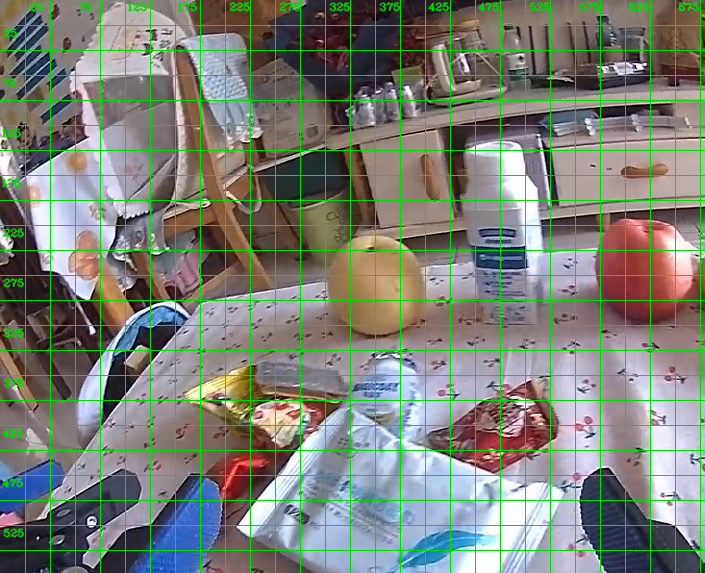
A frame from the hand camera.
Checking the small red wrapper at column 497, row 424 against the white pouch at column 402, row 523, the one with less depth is the white pouch.
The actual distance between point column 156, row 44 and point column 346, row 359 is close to 124.3 cm.
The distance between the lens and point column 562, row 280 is 38.1 cm.
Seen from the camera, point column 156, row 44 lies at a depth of 115.9 cm.
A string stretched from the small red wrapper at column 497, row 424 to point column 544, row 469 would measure 3.8 cm.
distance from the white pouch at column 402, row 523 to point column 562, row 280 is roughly 26.9 cm
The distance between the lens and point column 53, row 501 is 33.6 cm.
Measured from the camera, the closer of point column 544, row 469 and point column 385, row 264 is point column 544, row 469.
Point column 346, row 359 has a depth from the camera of 38.3 cm.
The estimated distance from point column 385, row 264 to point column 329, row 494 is 19.2 cm.
